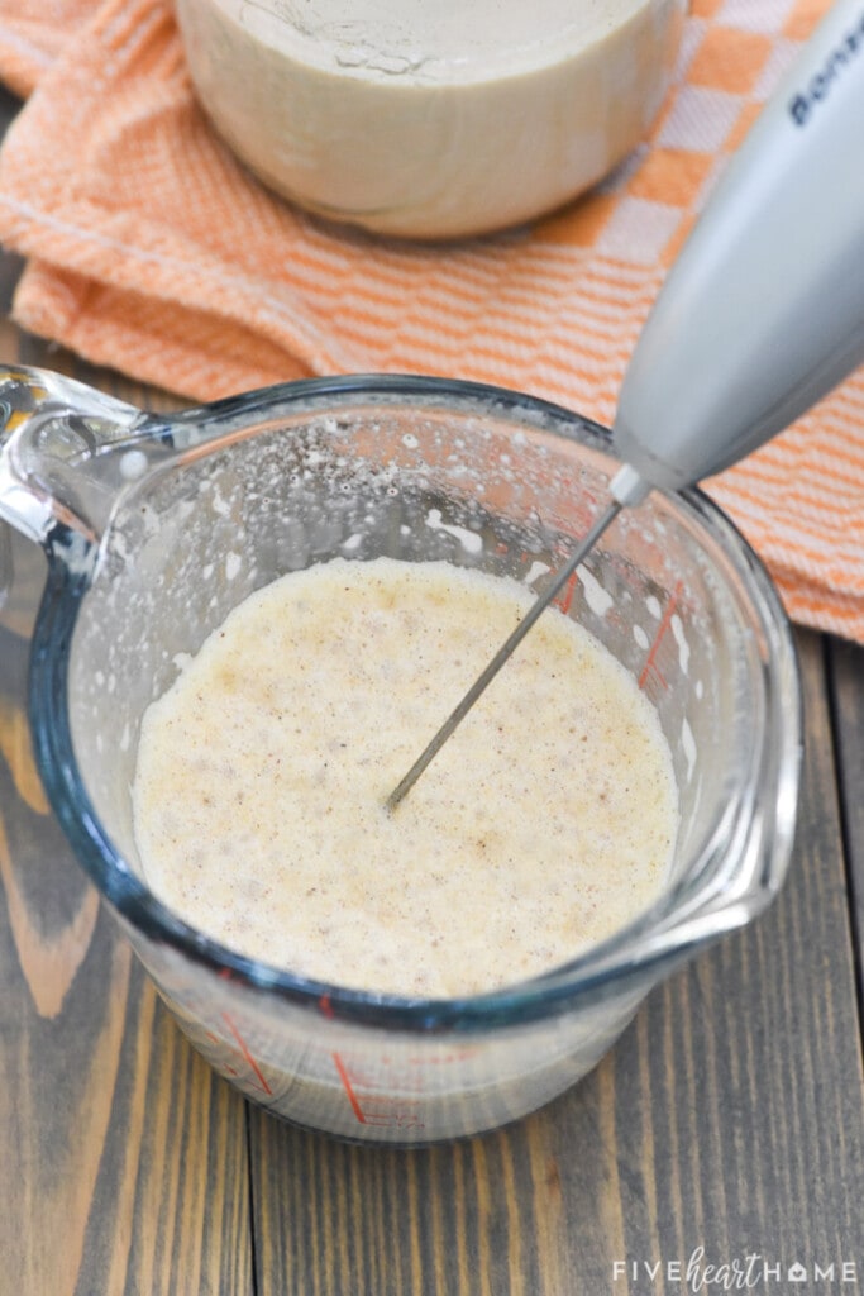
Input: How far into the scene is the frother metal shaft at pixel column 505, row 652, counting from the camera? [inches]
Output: I'd say 18 inches.
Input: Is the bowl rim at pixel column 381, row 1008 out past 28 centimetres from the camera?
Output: Yes
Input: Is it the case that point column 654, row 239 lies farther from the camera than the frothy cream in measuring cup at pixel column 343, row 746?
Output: Yes
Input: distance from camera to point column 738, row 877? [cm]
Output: Its depth is about 41 centimetres.
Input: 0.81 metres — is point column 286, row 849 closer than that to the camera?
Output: Yes
